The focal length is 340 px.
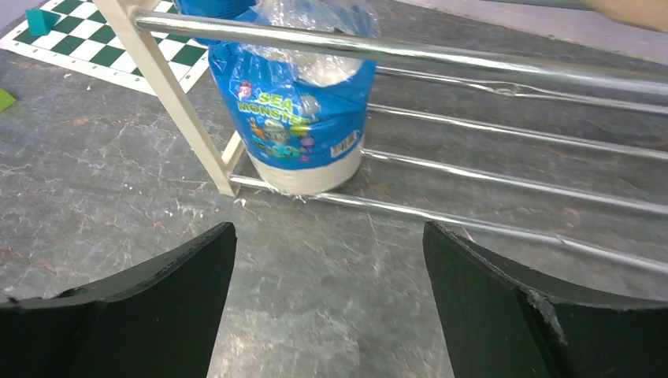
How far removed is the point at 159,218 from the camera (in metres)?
0.33

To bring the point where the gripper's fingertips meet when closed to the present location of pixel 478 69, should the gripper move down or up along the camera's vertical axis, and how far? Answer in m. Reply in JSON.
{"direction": "up", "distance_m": 0.070}

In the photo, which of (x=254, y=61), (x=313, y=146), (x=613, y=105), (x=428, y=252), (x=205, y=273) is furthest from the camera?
(x=613, y=105)

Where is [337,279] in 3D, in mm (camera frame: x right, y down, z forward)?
(4, 77, 292)

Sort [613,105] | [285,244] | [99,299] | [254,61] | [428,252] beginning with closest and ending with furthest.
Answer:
[99,299] < [428,252] < [254,61] < [285,244] < [613,105]

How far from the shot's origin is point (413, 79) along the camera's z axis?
405 millimetres

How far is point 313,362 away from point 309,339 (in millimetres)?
17

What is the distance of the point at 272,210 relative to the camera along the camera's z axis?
1.080ft

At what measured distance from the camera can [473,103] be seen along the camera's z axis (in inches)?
14.99

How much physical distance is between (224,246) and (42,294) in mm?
283

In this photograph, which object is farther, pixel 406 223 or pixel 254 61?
pixel 406 223

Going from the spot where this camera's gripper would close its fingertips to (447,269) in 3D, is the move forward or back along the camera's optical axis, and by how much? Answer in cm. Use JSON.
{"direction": "back", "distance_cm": 3.0}

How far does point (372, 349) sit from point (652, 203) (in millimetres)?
277

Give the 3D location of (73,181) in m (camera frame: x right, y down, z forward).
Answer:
(-0.278, -0.009, 0.362)

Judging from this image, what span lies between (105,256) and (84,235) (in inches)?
1.39

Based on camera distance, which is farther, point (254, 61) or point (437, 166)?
point (437, 166)

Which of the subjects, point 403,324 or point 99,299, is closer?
point 99,299

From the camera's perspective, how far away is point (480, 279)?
9.3 centimetres

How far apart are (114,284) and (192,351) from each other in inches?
1.44

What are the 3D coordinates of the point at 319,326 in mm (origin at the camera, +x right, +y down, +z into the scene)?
(-10, 110, 274)

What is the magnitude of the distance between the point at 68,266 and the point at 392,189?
31.3 cm

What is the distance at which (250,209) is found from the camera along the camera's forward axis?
0.33 metres

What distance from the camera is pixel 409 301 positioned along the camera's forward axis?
0.916ft

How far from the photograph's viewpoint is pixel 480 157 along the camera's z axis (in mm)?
345

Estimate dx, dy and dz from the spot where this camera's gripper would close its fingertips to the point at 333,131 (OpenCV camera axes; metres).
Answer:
(0.002, -0.057, 0.082)

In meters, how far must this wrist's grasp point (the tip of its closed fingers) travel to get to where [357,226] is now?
0.17

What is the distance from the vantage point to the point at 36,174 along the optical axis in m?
0.37
